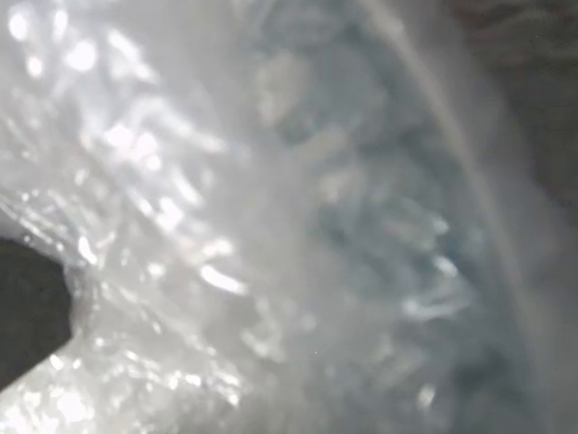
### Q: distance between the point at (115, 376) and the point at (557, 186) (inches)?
2.7

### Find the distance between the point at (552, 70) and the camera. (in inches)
2.7

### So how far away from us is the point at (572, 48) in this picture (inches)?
2.7

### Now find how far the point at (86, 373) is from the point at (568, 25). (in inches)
3.3

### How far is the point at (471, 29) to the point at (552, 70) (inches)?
0.4

